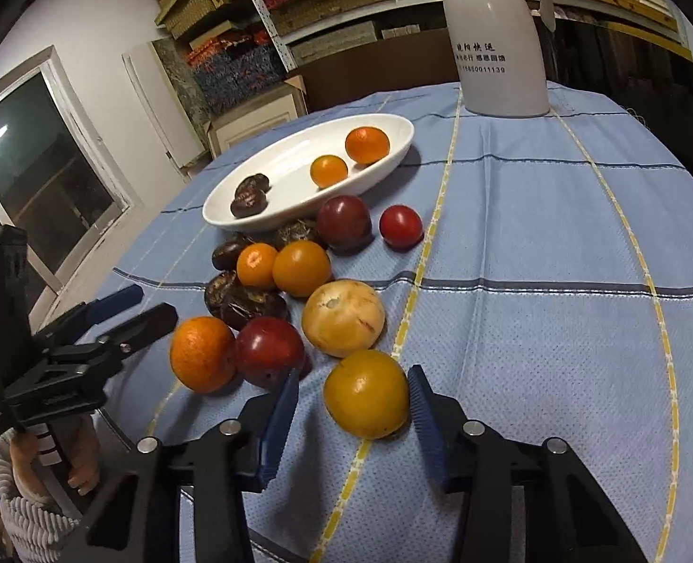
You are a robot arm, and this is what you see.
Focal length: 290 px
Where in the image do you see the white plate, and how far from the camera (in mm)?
x=304, y=209, 224mm
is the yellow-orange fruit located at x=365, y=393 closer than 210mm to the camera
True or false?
True.
